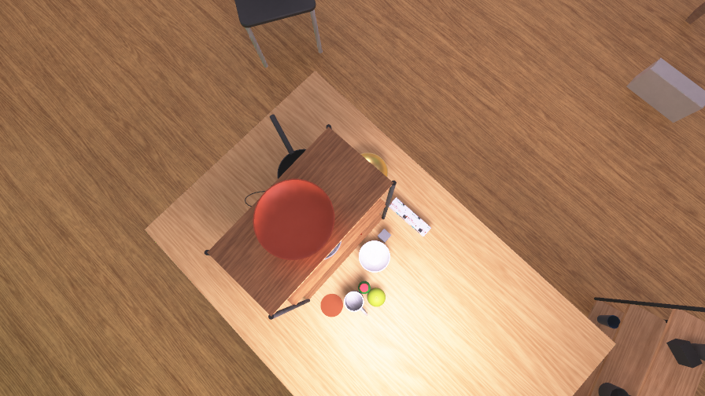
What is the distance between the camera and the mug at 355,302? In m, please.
About 1.52 m from the camera.

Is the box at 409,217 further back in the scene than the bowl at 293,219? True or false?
True

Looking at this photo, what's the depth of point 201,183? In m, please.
Roughly 1.64 m from the viewpoint.

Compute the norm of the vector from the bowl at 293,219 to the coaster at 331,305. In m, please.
Estimated: 0.66 m.

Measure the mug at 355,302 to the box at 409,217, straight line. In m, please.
Straight line: 0.39 m.

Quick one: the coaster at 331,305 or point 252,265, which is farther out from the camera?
The coaster at 331,305 is farther.

